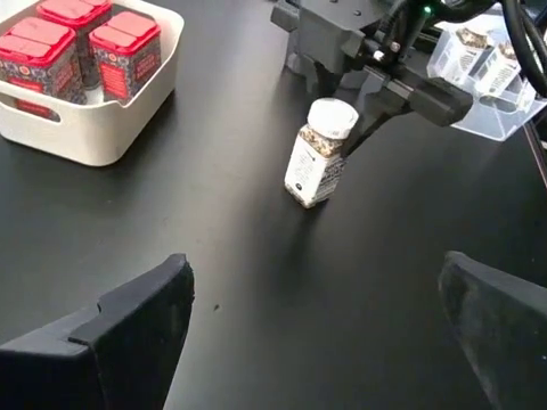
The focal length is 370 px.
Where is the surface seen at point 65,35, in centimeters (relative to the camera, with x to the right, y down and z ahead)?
(-19.6, -16.0, 35.2)

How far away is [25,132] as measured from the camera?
1.147 ft

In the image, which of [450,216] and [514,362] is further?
[450,216]

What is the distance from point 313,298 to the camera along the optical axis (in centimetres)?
33.2

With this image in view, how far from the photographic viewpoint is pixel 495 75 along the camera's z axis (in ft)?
1.92

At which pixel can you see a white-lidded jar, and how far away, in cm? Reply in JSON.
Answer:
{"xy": [318, 153], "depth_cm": 33.8}

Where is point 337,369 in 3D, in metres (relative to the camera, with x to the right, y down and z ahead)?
(0.053, 0.135, 0.297)

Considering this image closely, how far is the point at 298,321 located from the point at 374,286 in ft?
0.29

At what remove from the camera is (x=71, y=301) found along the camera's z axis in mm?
288

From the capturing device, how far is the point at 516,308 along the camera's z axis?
0.07 m

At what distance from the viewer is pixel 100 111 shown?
1.034ft

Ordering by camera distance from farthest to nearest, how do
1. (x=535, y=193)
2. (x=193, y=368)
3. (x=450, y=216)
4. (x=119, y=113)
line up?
1. (x=535, y=193)
2. (x=450, y=216)
3. (x=119, y=113)
4. (x=193, y=368)

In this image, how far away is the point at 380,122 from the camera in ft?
1.00

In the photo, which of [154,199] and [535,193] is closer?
[154,199]

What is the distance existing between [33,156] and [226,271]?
222mm

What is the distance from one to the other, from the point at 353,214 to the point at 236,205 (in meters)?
0.13

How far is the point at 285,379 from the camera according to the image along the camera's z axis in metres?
0.28

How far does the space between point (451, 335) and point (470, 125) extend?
0.35 m
